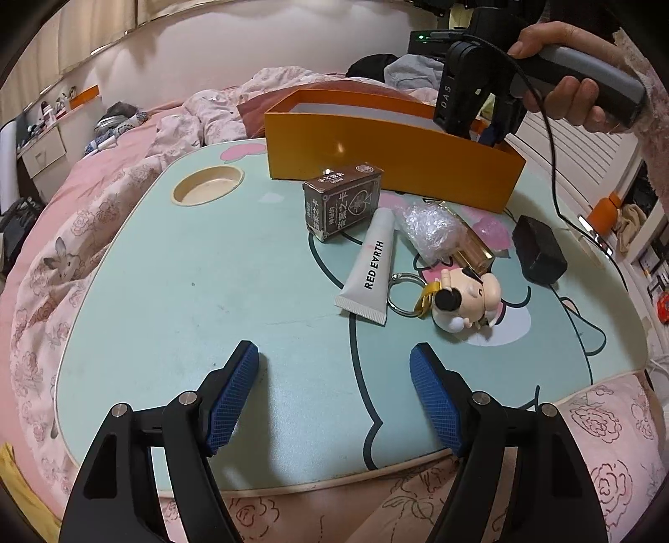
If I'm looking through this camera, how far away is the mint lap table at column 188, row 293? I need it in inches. 5.6 inches
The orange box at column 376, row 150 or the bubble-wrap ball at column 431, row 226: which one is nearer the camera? the bubble-wrap ball
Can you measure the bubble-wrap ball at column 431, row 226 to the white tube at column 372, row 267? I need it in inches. 1.9 inches
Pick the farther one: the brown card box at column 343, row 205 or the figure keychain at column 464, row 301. the brown card box
